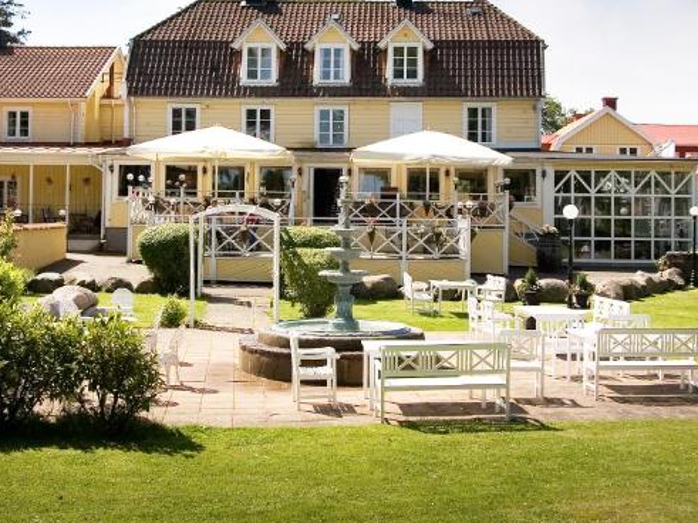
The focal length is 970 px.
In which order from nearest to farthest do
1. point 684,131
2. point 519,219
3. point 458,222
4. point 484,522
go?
point 484,522, point 458,222, point 519,219, point 684,131

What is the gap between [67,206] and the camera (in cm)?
3126

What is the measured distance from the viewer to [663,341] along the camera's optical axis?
1177cm

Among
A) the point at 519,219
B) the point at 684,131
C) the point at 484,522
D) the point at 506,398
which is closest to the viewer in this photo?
the point at 484,522

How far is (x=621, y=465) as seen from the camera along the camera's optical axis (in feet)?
28.5

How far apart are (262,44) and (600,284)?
14.1 metres

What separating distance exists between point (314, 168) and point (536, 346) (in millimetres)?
19035

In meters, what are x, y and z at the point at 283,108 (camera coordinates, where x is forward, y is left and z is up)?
(31.12, 2.12, 4.96)

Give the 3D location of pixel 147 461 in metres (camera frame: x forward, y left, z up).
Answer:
(8.51, 1.75, -1.72)

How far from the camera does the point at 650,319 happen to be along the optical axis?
1925 centimetres

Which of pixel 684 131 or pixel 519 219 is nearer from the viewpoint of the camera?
pixel 519 219

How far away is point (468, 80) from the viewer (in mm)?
31155

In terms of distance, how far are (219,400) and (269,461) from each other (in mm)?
2559

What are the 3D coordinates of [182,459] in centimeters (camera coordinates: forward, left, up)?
(858, 145, -172)

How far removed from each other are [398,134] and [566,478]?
23.7 meters

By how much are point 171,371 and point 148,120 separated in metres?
20.2

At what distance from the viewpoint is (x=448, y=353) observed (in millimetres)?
10402

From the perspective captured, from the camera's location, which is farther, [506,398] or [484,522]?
[506,398]

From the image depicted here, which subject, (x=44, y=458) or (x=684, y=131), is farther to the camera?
(x=684, y=131)

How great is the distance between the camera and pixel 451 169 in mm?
29290

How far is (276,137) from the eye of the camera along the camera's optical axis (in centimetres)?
3112

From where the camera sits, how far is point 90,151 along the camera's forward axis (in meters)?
30.9

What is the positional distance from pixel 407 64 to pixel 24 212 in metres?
14.6
